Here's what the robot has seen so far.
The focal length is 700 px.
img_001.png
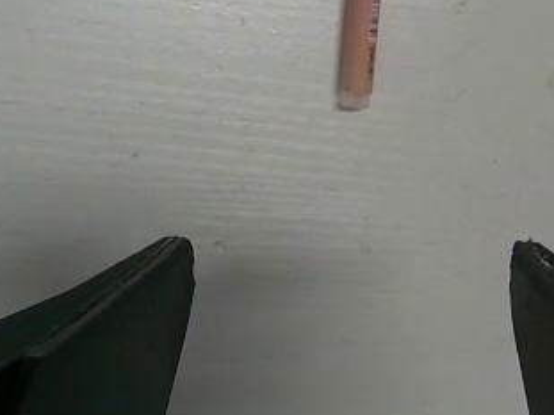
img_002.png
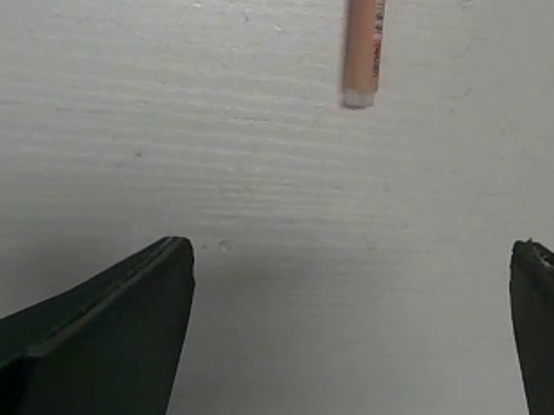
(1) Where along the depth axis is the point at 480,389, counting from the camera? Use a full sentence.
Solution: The distance from the camera to the point at 480,389 is 0.286 m.
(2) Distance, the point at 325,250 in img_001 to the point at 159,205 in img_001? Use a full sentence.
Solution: Measured in 3D, the distance from the point at 325,250 in img_001 to the point at 159,205 in img_001 is 0.062 m.
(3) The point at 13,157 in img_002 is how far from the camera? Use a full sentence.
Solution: The distance between the lens and the point at 13,157 in img_002 is 0.234 m.
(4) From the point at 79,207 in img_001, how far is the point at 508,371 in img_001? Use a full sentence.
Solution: The point at 508,371 in img_001 lies at a distance from the point at 79,207 in img_001 of about 0.184 m.
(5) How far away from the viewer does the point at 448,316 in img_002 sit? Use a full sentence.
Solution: Seen from the camera, the point at 448,316 in img_002 lies at a depth of 0.275 m.
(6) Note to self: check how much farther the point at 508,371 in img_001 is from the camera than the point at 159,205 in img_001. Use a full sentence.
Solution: Along the depth axis, the point at 508,371 in img_001 lies beyond the point at 159,205 in img_001 by 0.043 m.
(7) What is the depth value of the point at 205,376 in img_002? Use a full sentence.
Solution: Along the camera's viewing axis, the point at 205,376 in img_002 is 0.263 m out.
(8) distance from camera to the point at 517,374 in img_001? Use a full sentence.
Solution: The z-distance from the camera to the point at 517,374 in img_001 is 0.292 m.
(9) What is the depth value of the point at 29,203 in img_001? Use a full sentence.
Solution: The camera sees the point at 29,203 in img_001 at a depth of 0.240 m.
